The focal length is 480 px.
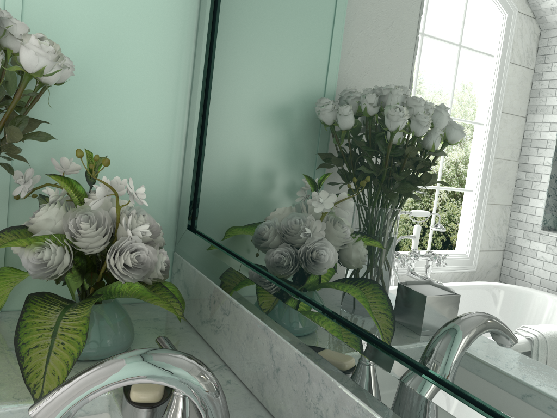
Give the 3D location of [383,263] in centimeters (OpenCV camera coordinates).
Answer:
(13, 9, 60)

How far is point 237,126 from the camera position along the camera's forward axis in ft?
3.26

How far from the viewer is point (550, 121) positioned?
430 millimetres

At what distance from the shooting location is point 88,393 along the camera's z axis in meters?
0.48

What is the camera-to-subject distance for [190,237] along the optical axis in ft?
3.78

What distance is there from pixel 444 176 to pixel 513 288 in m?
0.14

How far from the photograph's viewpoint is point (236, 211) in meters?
0.97

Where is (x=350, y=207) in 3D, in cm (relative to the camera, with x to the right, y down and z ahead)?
(10, 3, 66)

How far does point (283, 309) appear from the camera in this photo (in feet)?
2.53

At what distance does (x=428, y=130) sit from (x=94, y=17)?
853 mm

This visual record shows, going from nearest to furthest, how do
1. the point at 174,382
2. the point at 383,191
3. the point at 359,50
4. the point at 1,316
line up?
the point at 174,382 < the point at 383,191 < the point at 359,50 < the point at 1,316

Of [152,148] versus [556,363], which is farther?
[152,148]

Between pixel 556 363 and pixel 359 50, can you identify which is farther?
pixel 359 50

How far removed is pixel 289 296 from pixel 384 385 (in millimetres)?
230

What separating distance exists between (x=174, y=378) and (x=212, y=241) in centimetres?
56

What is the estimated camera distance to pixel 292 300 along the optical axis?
2.47 feet

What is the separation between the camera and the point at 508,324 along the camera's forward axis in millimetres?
454

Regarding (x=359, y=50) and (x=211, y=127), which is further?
(x=211, y=127)

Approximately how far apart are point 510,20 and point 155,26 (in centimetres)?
89

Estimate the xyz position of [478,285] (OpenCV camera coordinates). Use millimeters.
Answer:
(201, 97, 484)

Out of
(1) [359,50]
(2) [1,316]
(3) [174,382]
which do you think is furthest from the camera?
(2) [1,316]

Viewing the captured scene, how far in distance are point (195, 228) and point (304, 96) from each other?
517mm

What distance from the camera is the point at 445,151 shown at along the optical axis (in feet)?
1.74
